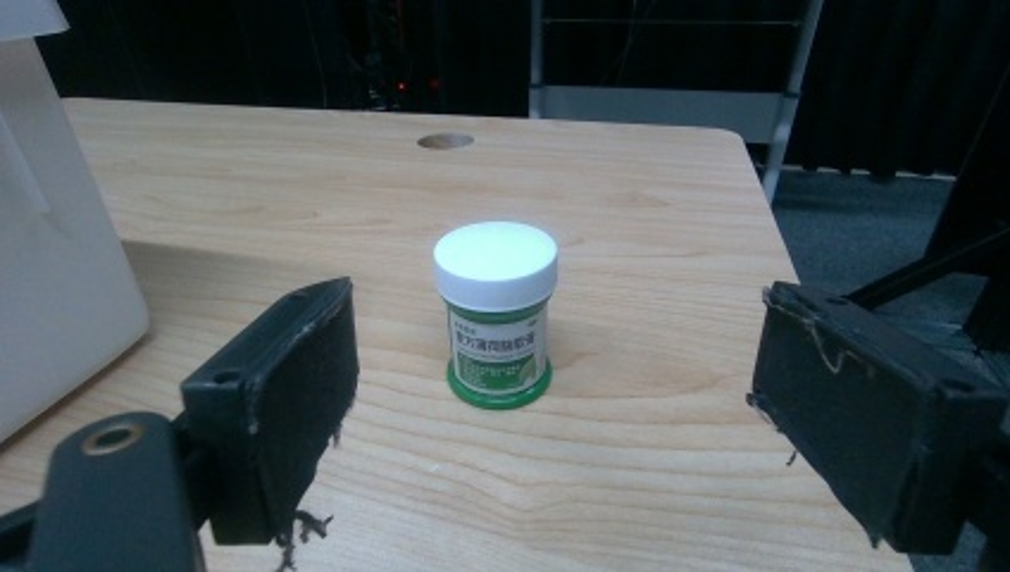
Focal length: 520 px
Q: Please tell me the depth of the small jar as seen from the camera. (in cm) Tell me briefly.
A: The range from the camera to the small jar is 16.8 centimeters.
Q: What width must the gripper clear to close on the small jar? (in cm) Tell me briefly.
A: The true width of the small jar is 3.2 centimeters.
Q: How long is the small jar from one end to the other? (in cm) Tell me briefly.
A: The span of the small jar along its longest direction is 6.6 centimeters.
